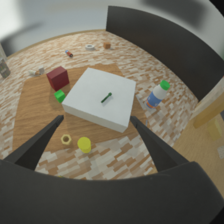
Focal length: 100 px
Q1. Check which of the cylinder seen at x=84, y=144 and the box seen at x=96, y=91 is farther from the camera. Answer in JSON.
A1. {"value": "box"}

Q2. Checking: how far is the bottle seen at x=156, y=95 from my camera right now? (Unit: millimetres) Answer in JSON.
A2. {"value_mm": 275}

Q3. Judging by depth only, is the nut seen at x=65, y=137 nearer to the viewer than the cube seen at x=41, y=69? Answer in JSON.
A3. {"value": true}

Q4. need distance the bolt seen at x=106, y=97 to the cylinder seen at x=84, y=144
(Unit: millimetres) Answer in JSON.
A4. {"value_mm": 139}

